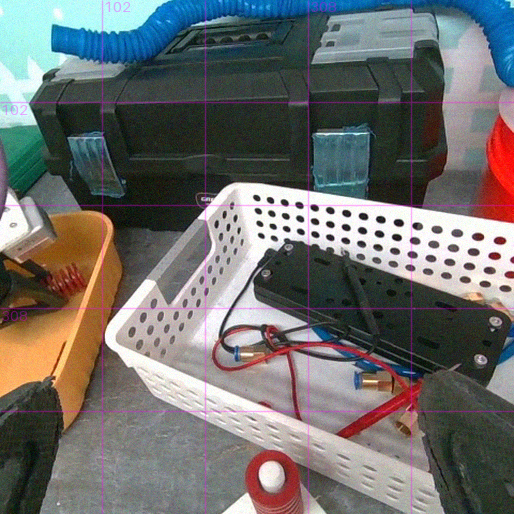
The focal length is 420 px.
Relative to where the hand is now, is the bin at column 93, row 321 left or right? left
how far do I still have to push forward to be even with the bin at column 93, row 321 0.217 meters
